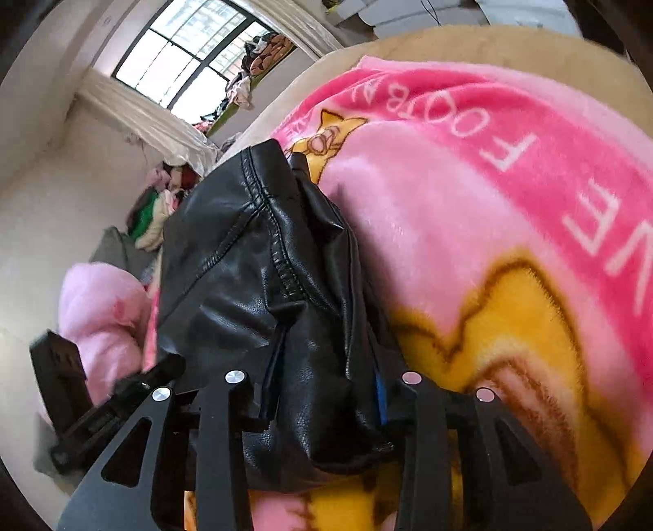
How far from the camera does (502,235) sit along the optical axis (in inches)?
4.50

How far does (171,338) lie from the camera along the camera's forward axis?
180 millimetres

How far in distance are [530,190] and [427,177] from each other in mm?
81

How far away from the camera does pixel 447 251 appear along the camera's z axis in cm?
13.5

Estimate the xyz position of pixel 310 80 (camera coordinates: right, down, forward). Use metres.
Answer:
(-0.060, -0.795, 0.839)

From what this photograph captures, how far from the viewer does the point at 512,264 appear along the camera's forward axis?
0.340 feet

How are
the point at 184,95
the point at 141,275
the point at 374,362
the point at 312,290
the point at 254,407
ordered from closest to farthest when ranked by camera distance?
the point at 254,407 < the point at 374,362 < the point at 312,290 < the point at 141,275 < the point at 184,95

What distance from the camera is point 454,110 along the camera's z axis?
17.7 cm

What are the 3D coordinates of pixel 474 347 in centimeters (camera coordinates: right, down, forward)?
(7.2, 3.8, 10.1)

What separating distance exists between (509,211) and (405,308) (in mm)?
88

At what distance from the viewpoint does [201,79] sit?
2239 millimetres

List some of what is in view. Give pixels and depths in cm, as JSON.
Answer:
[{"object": "jacket", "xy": [253, 262], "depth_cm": 15.2}, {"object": "blanket", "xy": [469, 229], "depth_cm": 13.0}]

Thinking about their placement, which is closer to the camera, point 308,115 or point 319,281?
point 319,281

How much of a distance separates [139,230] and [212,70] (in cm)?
224.0

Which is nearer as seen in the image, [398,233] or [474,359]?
[474,359]

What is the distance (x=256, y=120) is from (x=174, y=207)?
1.113 metres

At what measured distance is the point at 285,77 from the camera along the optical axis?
6.677 feet

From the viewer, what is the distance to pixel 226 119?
225.8cm
